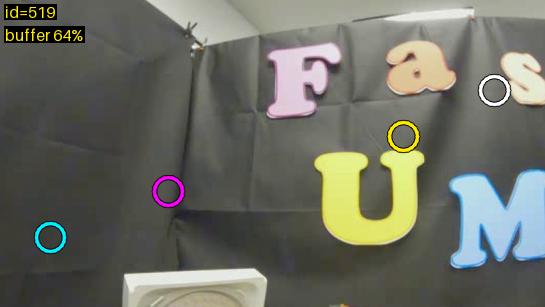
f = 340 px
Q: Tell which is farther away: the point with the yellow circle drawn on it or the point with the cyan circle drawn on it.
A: The point with the yellow circle drawn on it is further.
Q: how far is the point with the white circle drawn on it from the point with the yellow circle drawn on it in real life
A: I get 38.6 centimetres.
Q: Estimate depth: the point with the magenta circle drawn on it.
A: It's about 118.0 centimetres away.
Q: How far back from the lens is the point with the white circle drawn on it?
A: About 91.1 centimetres.
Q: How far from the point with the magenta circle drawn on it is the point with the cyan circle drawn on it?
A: They're about 52.7 centimetres apart.
